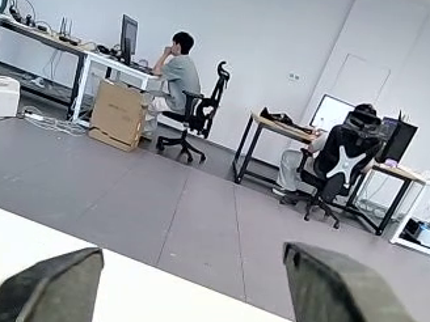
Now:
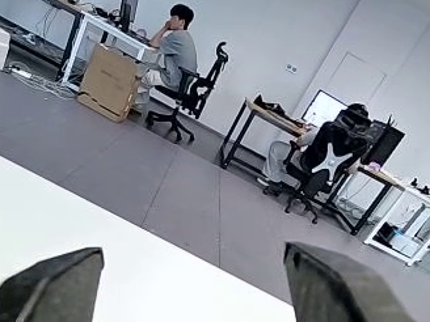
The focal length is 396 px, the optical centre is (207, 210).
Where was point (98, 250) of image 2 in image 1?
on the gripper
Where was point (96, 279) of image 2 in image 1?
on the gripper
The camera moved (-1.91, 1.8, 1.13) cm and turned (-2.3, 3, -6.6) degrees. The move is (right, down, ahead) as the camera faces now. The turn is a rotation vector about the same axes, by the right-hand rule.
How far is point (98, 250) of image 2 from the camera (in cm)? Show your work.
In image 1: it moves with the camera, so can't triangulate
Depth by eye: about 9.9 cm
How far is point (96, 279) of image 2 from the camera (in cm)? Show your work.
In image 1: it moves with the camera, so can't triangulate
Depth by eye: about 9.8 cm
